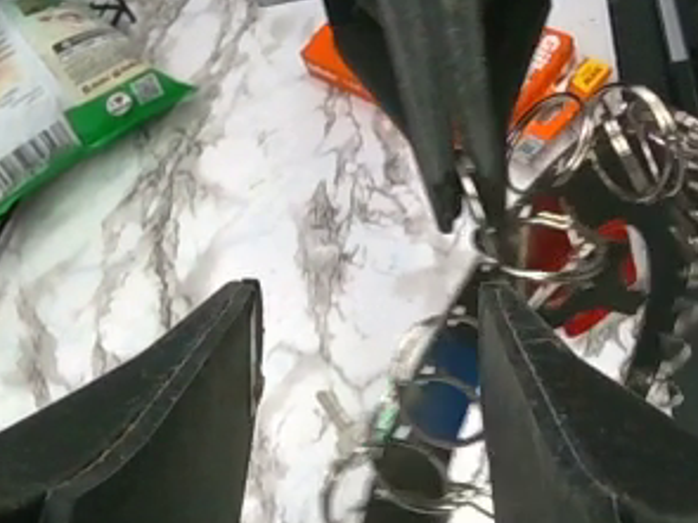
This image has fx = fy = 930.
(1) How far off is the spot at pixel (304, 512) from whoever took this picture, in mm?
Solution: About 524 millimetres
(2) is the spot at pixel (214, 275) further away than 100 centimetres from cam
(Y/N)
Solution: N
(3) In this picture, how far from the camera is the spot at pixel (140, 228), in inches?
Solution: About 26.2 inches
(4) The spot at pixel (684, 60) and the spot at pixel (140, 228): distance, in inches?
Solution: About 15.6 inches
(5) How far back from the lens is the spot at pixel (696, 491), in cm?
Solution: About 7.2 centimetres
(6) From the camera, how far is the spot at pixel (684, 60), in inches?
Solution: About 23.9 inches
